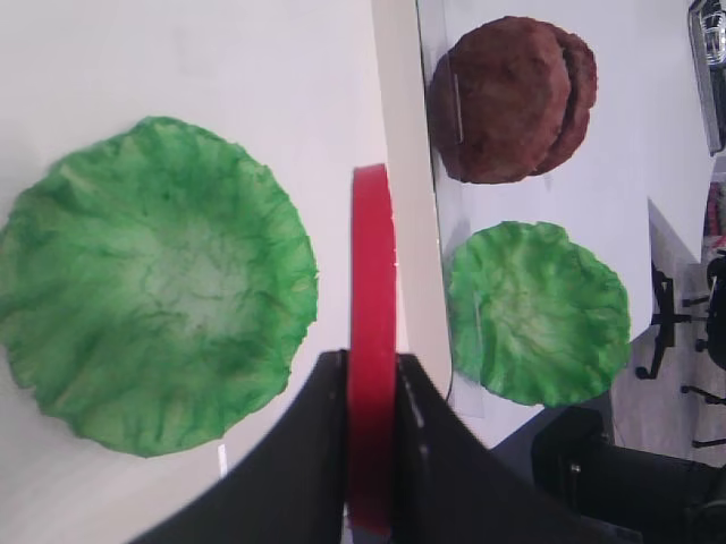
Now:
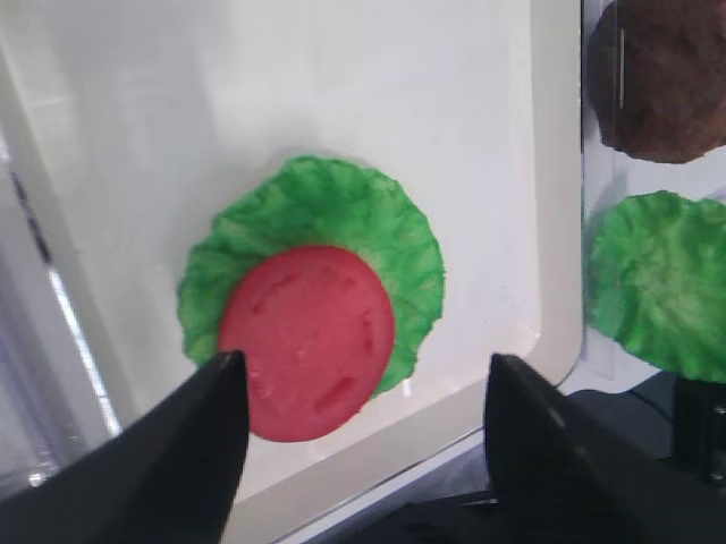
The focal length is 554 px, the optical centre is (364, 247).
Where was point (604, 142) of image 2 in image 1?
[450, 175]
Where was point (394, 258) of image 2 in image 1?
[264, 250]
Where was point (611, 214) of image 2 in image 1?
[463, 251]
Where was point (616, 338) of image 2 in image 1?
[480, 378]
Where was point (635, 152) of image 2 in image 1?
[478, 177]
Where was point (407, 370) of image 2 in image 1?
[280, 383]
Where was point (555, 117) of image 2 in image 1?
[407, 145]
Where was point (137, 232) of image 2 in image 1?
out of view
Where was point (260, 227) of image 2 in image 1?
[110, 184]
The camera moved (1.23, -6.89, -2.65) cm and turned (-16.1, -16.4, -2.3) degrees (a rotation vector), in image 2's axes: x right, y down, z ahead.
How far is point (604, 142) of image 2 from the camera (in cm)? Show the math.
Match in image 1: (450, 175)
Lens distortion: small
Corrected for the turn = (450, 175) rotated by (16.1, 16.4, 2.3) degrees = (649, -3)
Parallax in y = -3 − 142 = -145 px
Pixels from centre = -3 − 247 = -250 px
Depth = (focal length × move down − pixels from centre × move ahead) ÷ parallax = (554 × (-6.89) − (-250) × (-2.65)) ÷ (-145) = (-3817.06 − 662.5) ÷ (-145) = -4479.56 ÷ (-145) = 30.9 cm
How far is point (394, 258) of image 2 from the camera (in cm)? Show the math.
Match in image 1: (264, 250)
Lens distortion: small
Corrected for the turn = (264, 250) rotated by (16.1, 16.4, 2.3) degrees = (427, 89)
Parallax in y = 89 − 258 = -169 px
Pixels from centre = 89 − 247 = -158 px
Depth = (focal length × move down − pixels from centre × move ahead) ÷ parallax = (554 × (-6.89) − (-158) × (-2.65)) ÷ (-169) = (-3817.06 − 418.7) ÷ (-169) = -4235.76 ÷ (-169) = 25.1 cm
